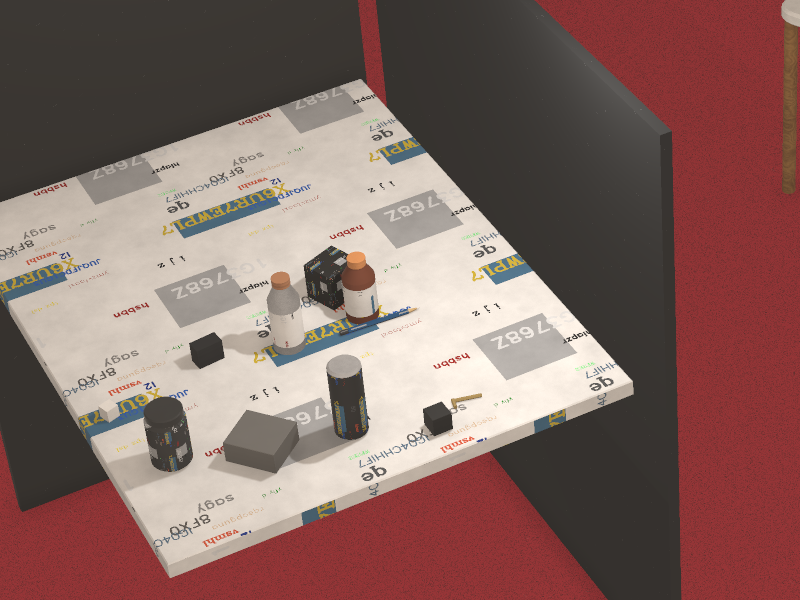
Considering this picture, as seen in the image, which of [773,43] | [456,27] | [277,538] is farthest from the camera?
[773,43]

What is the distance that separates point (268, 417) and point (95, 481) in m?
1.097

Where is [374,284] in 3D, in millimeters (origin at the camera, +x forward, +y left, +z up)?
(4083, 41, 25)

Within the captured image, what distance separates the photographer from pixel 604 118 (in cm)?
384.0

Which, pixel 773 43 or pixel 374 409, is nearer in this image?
pixel 374 409

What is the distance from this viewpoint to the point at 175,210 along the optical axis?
4.395 m

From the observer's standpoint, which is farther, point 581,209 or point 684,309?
point 684,309

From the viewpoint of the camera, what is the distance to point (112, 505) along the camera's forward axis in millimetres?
4864

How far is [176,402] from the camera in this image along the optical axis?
3.842m

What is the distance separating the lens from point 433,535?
4728mm

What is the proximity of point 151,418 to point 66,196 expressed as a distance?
2.489 ft

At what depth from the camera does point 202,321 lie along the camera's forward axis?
13.626ft

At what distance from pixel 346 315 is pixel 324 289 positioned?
0.056m

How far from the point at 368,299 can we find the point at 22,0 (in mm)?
781

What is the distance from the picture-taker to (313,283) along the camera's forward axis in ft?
13.603

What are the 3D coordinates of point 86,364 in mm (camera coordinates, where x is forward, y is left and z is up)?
(4093, 502, -103)

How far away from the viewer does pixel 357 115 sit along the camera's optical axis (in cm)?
457.1
